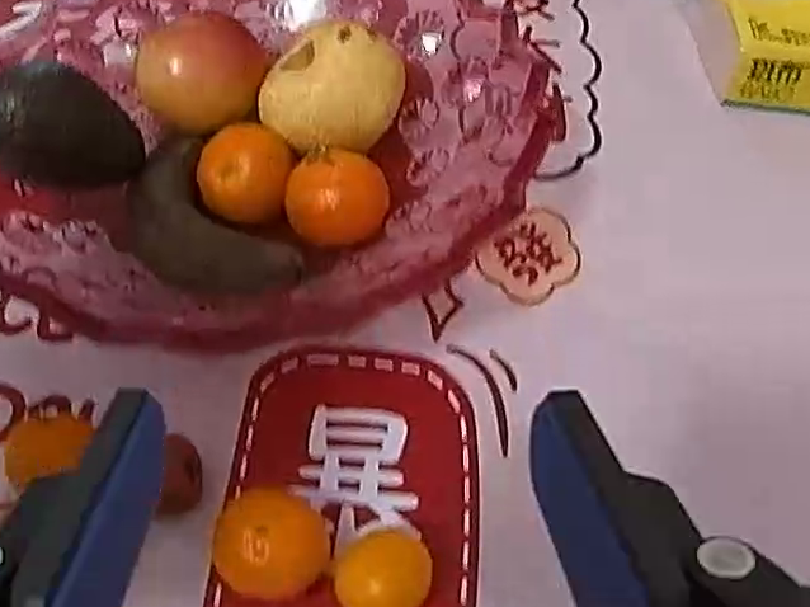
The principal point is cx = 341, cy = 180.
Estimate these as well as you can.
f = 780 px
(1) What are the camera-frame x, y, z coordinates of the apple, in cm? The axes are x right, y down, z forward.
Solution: -6.8, -6.1, 36.0
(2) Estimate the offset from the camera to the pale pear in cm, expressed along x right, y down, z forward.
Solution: -0.6, -5.1, 34.6
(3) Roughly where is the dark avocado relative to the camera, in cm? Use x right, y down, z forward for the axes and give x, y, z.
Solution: -12.3, -3.3, 31.1
